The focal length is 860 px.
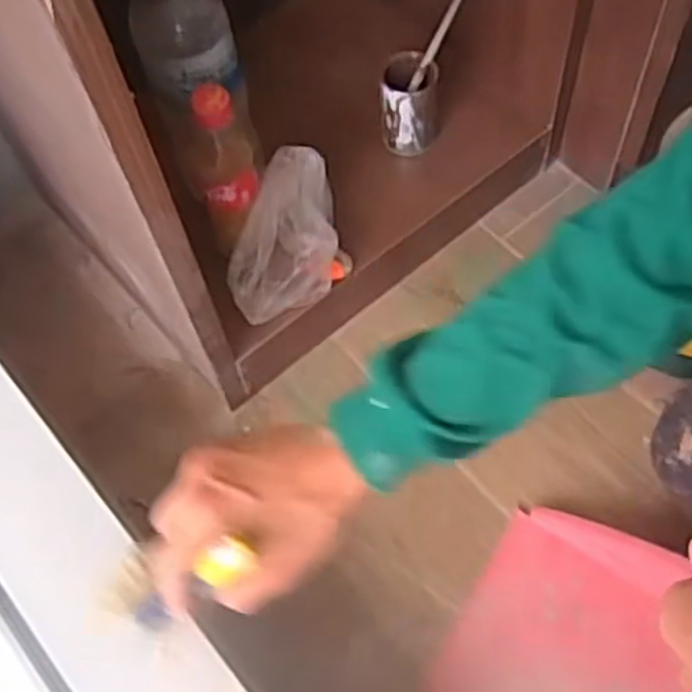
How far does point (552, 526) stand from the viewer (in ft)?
2.344

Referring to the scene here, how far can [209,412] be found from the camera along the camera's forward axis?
32.66 inches

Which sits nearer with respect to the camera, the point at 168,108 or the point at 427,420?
the point at 427,420

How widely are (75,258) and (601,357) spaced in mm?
675

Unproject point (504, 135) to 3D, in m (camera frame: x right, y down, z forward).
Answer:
(0.153, -0.203, 0.832)

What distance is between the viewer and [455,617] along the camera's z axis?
0.708 meters

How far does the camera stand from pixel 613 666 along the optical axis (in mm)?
644

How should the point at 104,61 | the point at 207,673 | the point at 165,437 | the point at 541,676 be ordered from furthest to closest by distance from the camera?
the point at 165,437 → the point at 541,676 → the point at 207,673 → the point at 104,61

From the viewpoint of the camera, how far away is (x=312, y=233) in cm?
74.3

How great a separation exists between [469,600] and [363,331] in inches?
10.77

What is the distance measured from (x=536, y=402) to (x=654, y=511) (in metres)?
0.403

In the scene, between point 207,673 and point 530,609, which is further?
point 530,609

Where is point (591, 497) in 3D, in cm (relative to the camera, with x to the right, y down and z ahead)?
(22.4, 13.8, 77.4)

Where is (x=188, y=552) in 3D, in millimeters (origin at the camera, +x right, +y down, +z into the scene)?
(-81, 106, 442)

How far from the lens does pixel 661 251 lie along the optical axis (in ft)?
1.216

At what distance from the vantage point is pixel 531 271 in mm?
412

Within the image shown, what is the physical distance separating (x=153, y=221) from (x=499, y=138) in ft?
1.311

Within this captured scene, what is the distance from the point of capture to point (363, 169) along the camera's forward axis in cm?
84.8

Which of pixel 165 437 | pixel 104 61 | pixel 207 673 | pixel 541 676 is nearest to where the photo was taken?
pixel 104 61

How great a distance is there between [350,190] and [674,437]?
0.378 meters

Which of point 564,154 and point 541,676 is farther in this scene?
point 564,154

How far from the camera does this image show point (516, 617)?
67.5cm

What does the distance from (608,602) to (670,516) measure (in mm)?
137
